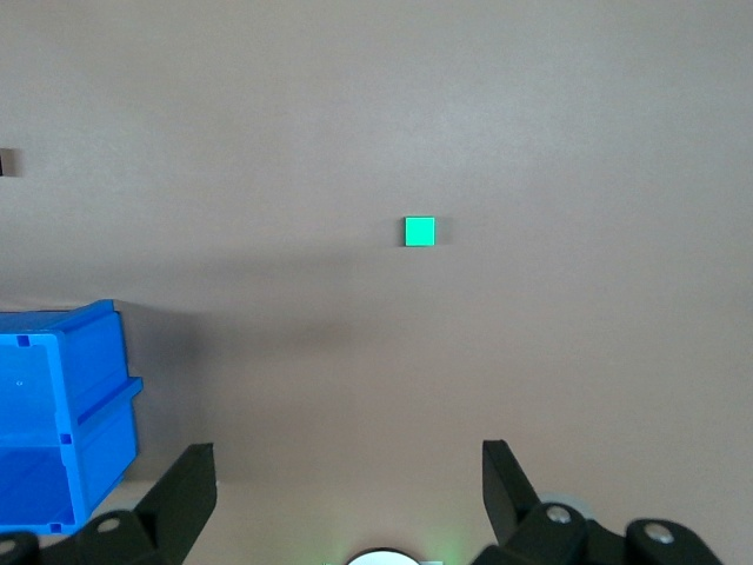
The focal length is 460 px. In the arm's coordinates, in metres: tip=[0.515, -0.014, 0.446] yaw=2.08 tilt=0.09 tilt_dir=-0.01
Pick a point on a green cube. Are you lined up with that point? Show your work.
Green cube: pixel (419, 228)
Going straight down, the gripper lands at: (383, 262)
Error right in the picture: about 0.046 m
Error up in the picture: about 0.047 m
Picture right, in the arm's axes = (cos(yaw), sin(yaw)) = (cos(2.08), sin(2.08)) = (-0.487, 0.873)
Picture up, in the arm's axes = (-sin(yaw), cos(yaw)) = (-0.873, -0.487)
Move = error right * picture right + error up * picture up = 0.046 * (-0.487, 0.873) + 0.047 * (-0.873, -0.487) = (-0.063, 0.017) m
Goal = tip + move = (0.515, -0.014) + (-0.063, 0.017) = (0.452, 0.003) m
Distance to move = sqrt((-0.063)^2 + 0.017^2) = 0.065 m
Lined up (within 0.02 m)? 0.065 >= 0.02, so no
